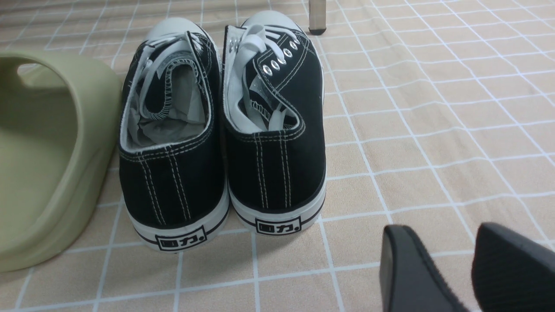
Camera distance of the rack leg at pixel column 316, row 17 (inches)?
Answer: 18.8 in.
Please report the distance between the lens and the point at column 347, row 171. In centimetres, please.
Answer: 31.2 cm.
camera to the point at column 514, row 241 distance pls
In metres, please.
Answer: 0.103 m.
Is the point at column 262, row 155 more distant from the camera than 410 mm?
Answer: No.
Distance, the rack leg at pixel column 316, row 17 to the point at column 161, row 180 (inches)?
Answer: 13.1 in.
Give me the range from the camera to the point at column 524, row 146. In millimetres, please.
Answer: 321 mm.
